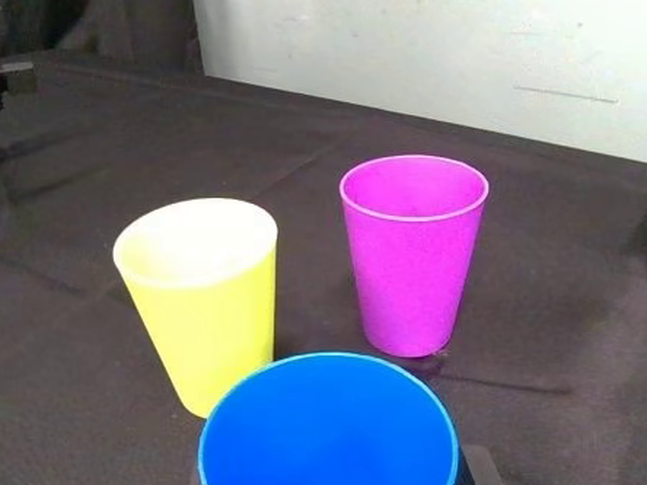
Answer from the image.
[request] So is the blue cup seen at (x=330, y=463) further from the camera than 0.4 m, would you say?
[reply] nope
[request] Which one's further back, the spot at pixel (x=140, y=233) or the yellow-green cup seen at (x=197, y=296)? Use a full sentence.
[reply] Seen from the camera, of the spot at pixel (x=140, y=233) and the yellow-green cup seen at (x=197, y=296) the further one is the spot at pixel (x=140, y=233).
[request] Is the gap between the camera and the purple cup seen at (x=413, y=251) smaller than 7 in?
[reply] nope
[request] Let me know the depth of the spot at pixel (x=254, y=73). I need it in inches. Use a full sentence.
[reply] In camera coordinates, the spot at pixel (x=254, y=73) has a depth of 40.4 in.
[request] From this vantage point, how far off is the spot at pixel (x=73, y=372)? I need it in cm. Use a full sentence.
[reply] From where the picture was taken, the spot at pixel (x=73, y=372) is about 27.9 cm away.
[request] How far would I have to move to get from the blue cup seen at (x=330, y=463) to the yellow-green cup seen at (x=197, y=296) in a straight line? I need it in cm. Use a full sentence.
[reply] From the blue cup seen at (x=330, y=463) to the yellow-green cup seen at (x=197, y=296) it is 7.2 cm.
